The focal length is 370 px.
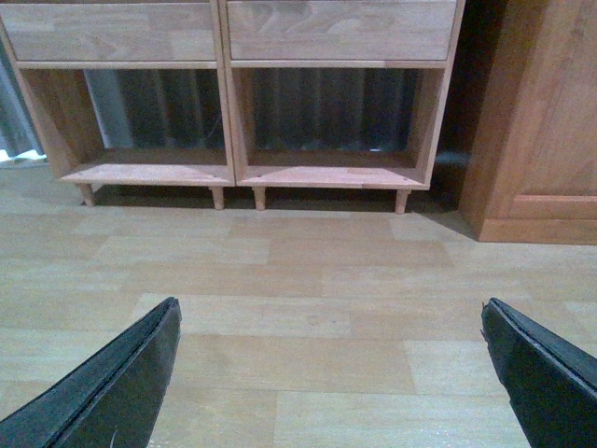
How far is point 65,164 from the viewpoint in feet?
3.900

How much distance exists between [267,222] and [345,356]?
1.729ft

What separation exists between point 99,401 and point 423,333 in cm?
80.1

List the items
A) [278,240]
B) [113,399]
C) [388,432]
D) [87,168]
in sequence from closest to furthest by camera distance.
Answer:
[113,399]
[388,432]
[278,240]
[87,168]

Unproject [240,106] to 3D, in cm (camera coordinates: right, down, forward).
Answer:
(-17.4, -36.5, 111.4)

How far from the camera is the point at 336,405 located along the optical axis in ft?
2.117

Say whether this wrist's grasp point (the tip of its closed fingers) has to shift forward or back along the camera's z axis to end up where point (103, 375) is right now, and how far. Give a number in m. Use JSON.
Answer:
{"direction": "back", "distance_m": 0.030}

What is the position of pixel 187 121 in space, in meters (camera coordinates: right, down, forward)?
(-0.394, -0.378, 1.313)

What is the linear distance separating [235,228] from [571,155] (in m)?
0.922

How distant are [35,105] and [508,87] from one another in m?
1.298

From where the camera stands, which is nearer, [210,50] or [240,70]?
[210,50]

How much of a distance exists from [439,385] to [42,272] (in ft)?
3.172

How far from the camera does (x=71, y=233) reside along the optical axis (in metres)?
1.077

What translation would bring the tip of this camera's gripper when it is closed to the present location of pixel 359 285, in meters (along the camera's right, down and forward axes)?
(0.143, 0.117, 0.814)

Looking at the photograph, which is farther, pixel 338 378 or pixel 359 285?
pixel 359 285

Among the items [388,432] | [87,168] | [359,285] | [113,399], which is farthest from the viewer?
[87,168]

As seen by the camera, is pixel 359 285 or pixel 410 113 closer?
pixel 359 285

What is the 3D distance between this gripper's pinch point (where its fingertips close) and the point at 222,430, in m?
0.606

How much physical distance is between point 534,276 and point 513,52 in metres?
0.553

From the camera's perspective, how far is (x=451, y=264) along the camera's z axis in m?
0.975

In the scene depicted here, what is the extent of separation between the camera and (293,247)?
1037mm

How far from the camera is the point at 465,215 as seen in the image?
1.136m

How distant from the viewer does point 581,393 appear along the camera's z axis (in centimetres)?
7.0

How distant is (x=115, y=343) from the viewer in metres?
0.080

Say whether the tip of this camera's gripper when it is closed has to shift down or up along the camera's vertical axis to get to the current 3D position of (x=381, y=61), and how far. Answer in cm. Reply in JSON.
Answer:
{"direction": "up", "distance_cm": 45.4}

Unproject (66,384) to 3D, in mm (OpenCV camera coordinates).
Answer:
(-43, 29, 69)

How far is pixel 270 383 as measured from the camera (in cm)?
68.3
